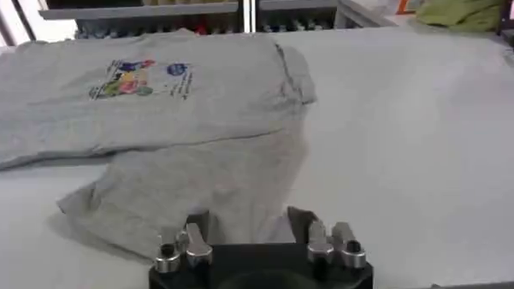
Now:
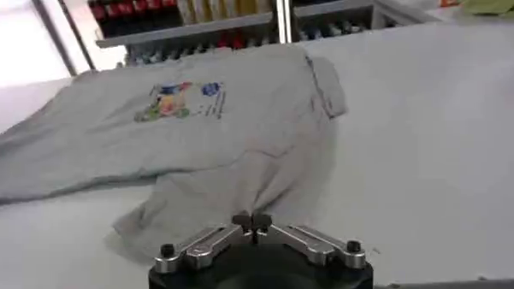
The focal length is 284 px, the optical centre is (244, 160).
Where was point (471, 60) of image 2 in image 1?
[427, 62]
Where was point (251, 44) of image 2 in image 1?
[215, 32]
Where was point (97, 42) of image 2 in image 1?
[41, 12]
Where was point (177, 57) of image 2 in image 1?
[138, 35]
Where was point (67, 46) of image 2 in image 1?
[5, 13]
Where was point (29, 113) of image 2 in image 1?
out of view
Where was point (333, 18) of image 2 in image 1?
[298, 15]
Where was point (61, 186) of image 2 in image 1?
out of view
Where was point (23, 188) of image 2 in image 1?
out of view
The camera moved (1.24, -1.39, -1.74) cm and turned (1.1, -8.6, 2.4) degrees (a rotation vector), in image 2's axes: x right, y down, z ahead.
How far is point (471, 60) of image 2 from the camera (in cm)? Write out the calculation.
Match in image 1: (427, 62)
Lens distortion: small
Corrected for the turn = (427, 62) rotated by (-1.1, 8.6, -2.4) degrees = (488, 48)
Disparity in x = 488 - 471 = 17 px
Pixels from centre = 488 - 244 = 244 px
Depth = (focal length * move right - pixels from centre * move ahead) / disparity = (284 * 1.24 - 244 * (-1.74)) / 17 = (352.16 - (-424.56)) / 17 = 776.72 / 17 = 45.7 cm
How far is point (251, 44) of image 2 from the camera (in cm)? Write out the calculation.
Match in image 1: (215, 32)
Lens distortion: small
Corrected for the turn = (215, 32) rotated by (-1.1, 8.6, -2.4) degrees = (253, 40)
Disparity in y = 40 - 44 = -4 px, too small to triangulate
Depth by eye: about 141.1 cm
